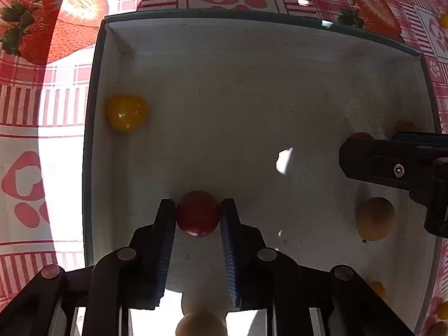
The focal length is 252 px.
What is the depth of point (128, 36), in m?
0.126
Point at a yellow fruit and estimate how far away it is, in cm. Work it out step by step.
Position in the image: (127, 112)
Edges: (127, 94), (127, 132)
Size in the image = 132 - 94 = 38 px
Real size ≈ 2.0 cm
Distance = focal length * real size / size in the image = 252 * 2.0 / 38 = 13.3 cm
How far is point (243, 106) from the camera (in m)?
0.139
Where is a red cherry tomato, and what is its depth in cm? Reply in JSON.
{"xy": [198, 213], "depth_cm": 11.0}
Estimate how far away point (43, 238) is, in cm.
11.8
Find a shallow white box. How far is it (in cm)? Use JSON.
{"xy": [261, 26], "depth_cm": 12.1}
